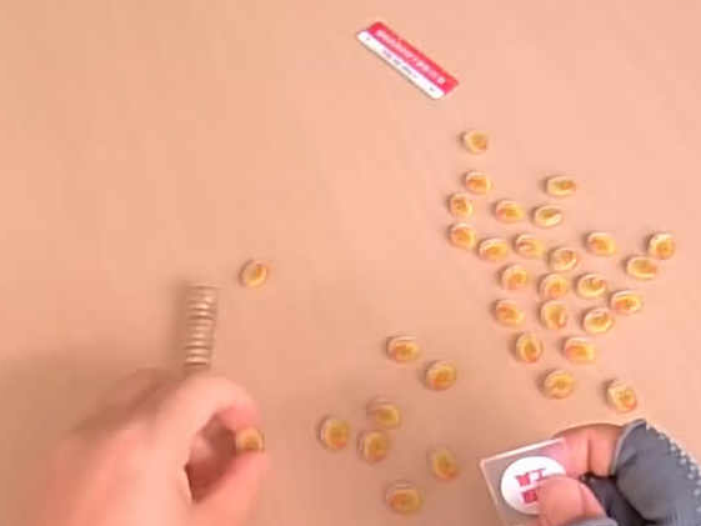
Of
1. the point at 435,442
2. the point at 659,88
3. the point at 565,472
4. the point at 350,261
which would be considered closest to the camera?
the point at 565,472

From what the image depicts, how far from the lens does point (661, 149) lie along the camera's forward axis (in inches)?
17.75

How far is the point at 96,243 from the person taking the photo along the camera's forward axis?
44.2 centimetres

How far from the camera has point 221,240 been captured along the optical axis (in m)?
0.433

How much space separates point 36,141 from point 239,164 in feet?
0.400

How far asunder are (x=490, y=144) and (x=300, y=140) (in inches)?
4.08

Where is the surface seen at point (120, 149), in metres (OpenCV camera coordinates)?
(-0.129, -0.064, 0.475)

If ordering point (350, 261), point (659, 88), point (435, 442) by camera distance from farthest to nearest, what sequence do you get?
point (659, 88) > point (350, 261) > point (435, 442)

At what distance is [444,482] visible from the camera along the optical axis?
0.358 meters

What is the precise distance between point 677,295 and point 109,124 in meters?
0.320

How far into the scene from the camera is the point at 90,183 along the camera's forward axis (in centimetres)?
46.5

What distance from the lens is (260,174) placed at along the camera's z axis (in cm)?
45.5

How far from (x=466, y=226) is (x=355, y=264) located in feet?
0.195

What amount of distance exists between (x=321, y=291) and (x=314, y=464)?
0.287ft

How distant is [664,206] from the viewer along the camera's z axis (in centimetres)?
42.9

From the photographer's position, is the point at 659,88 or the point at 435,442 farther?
the point at 659,88

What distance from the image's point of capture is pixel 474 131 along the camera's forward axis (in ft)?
1.508

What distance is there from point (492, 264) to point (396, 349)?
67 mm

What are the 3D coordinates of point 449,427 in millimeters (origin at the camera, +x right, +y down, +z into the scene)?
(44, 73, 372)

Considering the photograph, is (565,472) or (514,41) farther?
(514,41)

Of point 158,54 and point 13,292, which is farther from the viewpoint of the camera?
point 158,54

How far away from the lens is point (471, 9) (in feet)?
1.713

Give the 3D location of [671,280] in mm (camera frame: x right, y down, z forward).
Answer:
(155, 8, 406)
